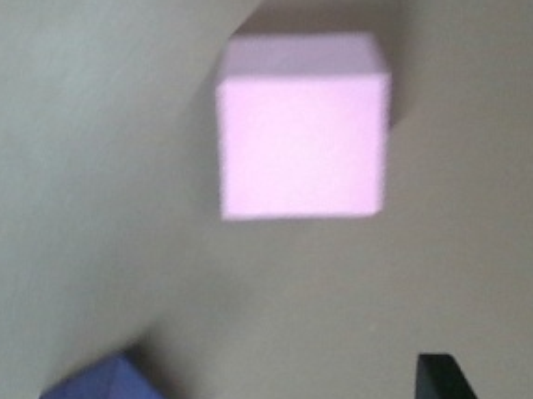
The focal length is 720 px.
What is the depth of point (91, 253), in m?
0.373
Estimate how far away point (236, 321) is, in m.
0.389
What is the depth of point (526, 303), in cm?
38.0
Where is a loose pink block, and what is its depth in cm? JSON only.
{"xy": [299, 127], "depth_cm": 28.1}
